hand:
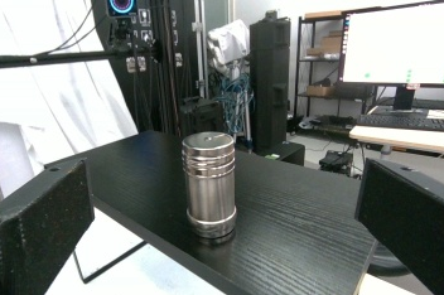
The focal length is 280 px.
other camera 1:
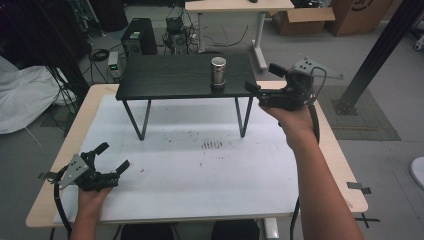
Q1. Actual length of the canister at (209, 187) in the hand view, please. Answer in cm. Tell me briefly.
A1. 9.1 cm or so.

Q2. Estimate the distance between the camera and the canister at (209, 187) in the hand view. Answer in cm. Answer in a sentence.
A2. It's 20.7 cm away.

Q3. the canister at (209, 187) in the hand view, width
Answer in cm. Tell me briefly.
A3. Looks like 3.8 cm.

